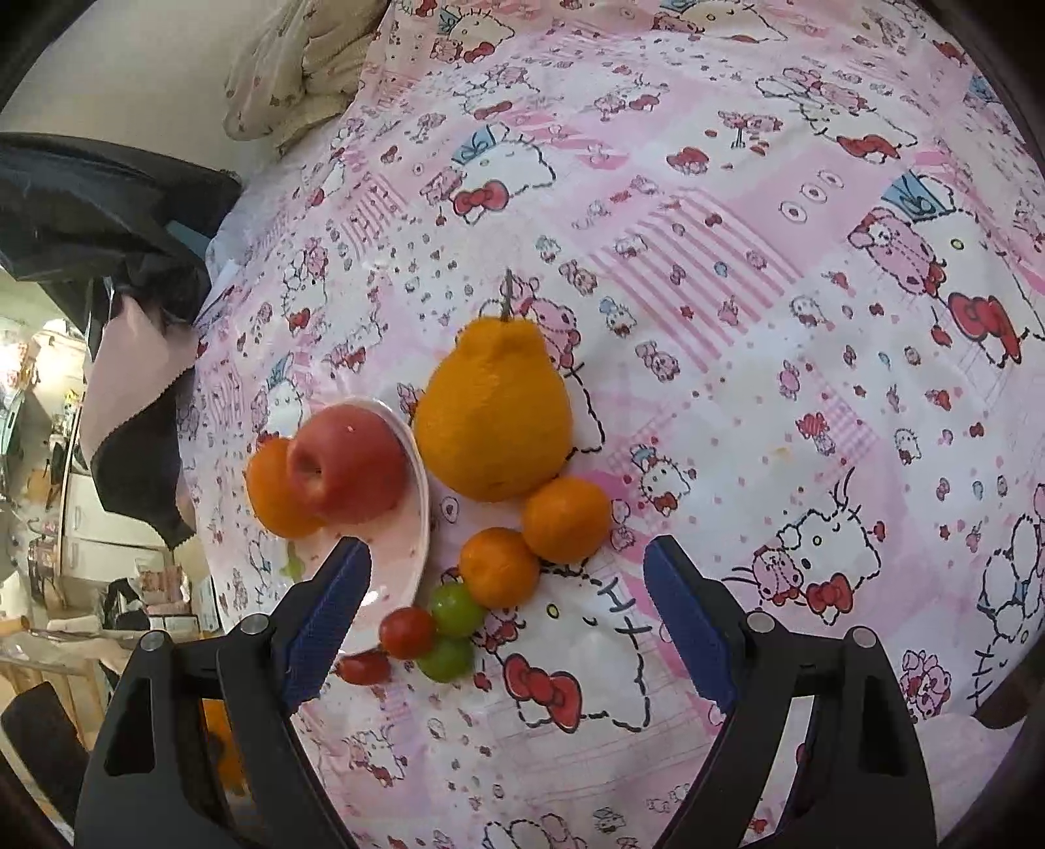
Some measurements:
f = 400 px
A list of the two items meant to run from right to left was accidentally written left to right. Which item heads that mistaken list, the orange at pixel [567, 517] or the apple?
the apple
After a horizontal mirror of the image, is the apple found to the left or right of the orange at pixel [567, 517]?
right
